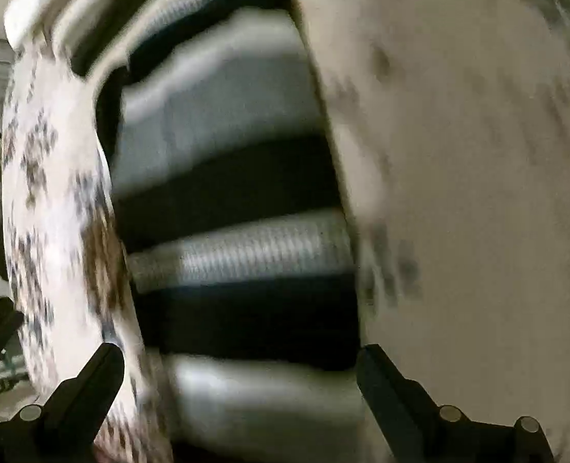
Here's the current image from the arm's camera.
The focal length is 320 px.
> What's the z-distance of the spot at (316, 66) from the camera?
15.9 cm.
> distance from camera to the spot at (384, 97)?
14.3 cm.
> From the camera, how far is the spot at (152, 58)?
22.4 cm.
